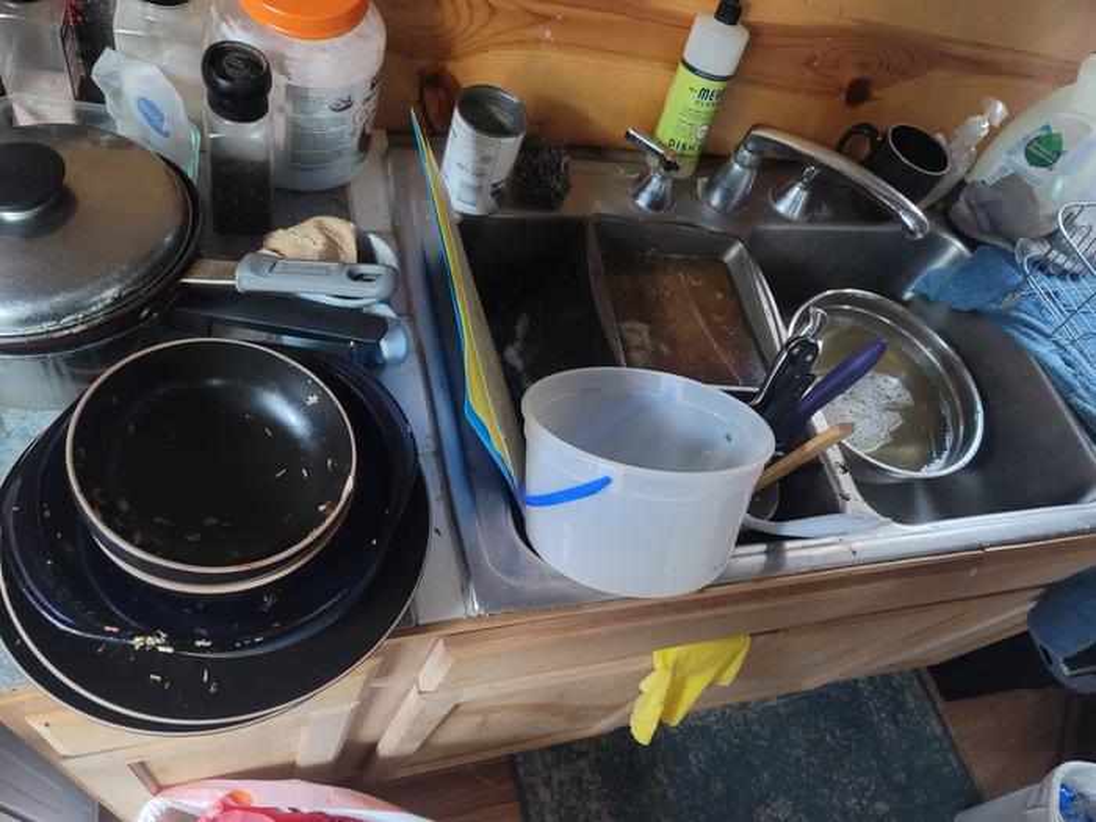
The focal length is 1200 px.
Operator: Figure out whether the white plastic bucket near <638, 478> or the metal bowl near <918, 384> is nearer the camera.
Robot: The white plastic bucket.
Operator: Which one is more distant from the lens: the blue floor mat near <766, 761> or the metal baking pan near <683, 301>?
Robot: The blue floor mat.
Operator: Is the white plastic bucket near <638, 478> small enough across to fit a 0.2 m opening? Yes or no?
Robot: Yes.
